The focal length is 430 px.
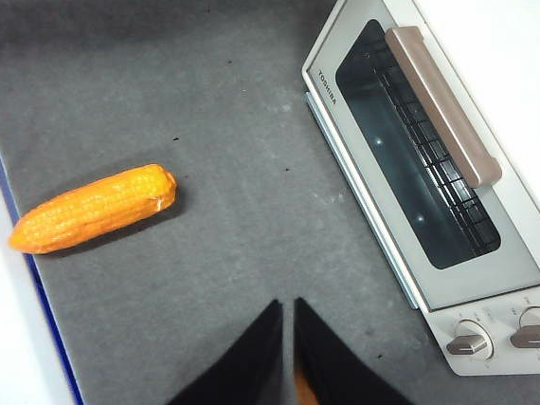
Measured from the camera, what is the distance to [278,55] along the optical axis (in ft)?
1.737

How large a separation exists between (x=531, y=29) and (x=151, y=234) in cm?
37.3

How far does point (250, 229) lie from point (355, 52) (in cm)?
20.2

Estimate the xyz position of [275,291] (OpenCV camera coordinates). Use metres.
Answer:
(0.005, 0.088, 0.418)

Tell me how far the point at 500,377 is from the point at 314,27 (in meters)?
0.474

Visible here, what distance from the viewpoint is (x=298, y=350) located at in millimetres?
101

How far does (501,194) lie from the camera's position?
0.304m

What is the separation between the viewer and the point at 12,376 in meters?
0.334

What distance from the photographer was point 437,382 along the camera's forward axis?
0.430 m

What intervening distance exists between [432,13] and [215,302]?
0.302 m

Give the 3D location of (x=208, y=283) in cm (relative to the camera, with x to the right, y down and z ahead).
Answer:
(-5.7, 7.6, 40.3)

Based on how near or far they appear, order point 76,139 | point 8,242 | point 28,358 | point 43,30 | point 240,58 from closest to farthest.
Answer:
1. point 28,358
2. point 8,242
3. point 76,139
4. point 43,30
5. point 240,58

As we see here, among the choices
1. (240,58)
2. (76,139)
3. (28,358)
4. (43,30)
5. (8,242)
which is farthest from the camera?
(240,58)

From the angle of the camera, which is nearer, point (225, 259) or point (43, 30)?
point (225, 259)

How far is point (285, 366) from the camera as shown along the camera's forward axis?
394 millimetres

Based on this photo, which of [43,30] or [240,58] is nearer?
[43,30]

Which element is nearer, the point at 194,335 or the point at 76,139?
the point at 194,335

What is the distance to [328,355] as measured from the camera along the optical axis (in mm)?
86

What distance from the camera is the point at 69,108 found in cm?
42.9

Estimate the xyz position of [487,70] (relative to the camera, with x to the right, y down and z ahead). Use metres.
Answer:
(0.161, -0.097, 0.313)

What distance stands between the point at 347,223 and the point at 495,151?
19.6 cm

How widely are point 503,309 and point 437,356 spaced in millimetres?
134

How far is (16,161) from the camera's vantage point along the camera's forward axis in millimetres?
396
